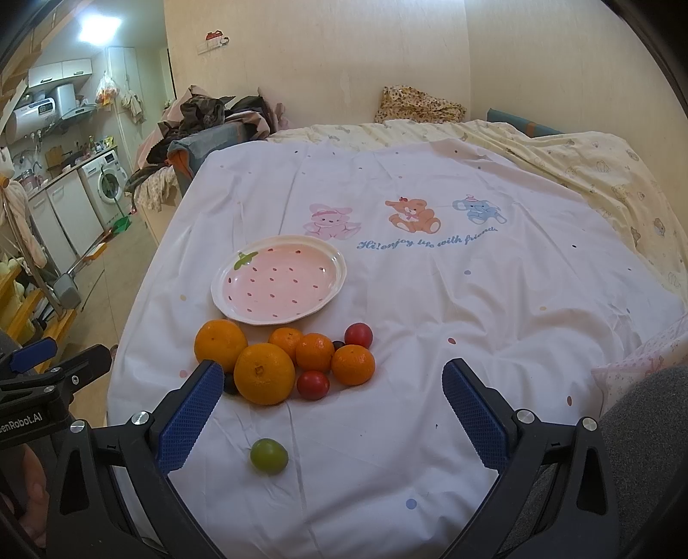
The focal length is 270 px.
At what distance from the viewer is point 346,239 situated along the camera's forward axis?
1.502 ft

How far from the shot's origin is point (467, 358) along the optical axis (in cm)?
25.0

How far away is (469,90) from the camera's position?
133.8 centimetres

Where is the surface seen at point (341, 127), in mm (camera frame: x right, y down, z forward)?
(37, -726, 1065)

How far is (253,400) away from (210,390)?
0.149m

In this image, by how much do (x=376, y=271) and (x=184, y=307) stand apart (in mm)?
284

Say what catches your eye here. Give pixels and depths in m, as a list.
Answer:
- plate [340, 267]: 0.380 m
- bed [473, 301]: 0.317 m
- green fruit [269, 456]: 0.175 m

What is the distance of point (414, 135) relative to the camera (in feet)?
3.296

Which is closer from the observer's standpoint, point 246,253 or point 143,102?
point 246,253

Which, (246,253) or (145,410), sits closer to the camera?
(145,410)

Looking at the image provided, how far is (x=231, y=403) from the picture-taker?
236 millimetres

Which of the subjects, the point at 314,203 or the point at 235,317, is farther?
the point at 314,203

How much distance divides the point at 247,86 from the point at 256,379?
1768 millimetres

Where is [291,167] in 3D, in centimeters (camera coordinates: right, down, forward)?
(-12.5, -35.5, 73.4)

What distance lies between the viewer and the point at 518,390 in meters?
0.204

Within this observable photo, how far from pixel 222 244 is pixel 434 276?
0.376 meters

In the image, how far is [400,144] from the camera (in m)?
0.936

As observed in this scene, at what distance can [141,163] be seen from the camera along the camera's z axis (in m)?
0.813
